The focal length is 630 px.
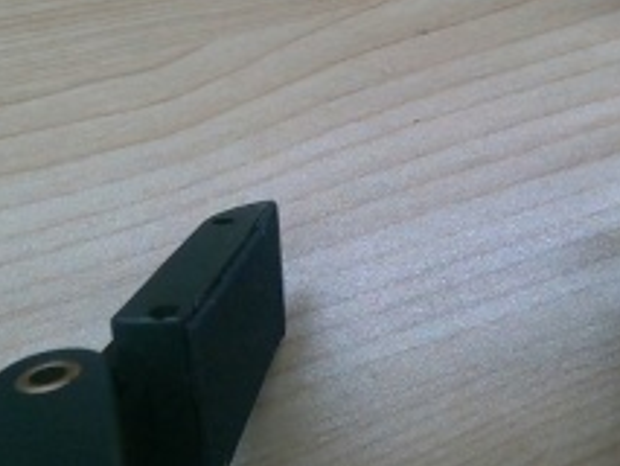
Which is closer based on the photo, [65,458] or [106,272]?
[65,458]

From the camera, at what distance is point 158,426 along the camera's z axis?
0.069 meters

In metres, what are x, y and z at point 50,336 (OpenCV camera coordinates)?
(-0.044, 0.018, 0.118)

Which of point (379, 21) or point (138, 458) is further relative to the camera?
point (379, 21)

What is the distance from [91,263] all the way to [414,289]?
59 mm

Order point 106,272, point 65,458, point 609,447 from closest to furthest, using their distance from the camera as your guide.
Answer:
point 65,458, point 609,447, point 106,272

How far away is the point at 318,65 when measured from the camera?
13.8 cm

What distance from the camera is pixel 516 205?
116 mm

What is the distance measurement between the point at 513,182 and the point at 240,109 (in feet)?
0.192

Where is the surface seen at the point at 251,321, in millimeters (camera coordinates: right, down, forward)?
(-7, 11, 82)

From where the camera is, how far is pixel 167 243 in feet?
0.405

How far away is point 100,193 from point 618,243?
3.91 inches

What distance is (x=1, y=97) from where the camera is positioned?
14.5 centimetres

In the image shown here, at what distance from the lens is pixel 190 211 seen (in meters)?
0.126

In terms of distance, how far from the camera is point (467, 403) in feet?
0.334

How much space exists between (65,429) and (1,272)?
76 millimetres

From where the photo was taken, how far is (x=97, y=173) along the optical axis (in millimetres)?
133

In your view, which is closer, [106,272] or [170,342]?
[170,342]

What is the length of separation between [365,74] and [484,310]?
0.058 metres

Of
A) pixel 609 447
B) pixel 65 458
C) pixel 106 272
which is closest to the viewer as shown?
pixel 65 458

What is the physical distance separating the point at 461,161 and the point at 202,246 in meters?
0.061

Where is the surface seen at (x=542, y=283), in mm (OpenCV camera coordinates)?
(42, 9, 109)

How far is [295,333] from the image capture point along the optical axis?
112mm
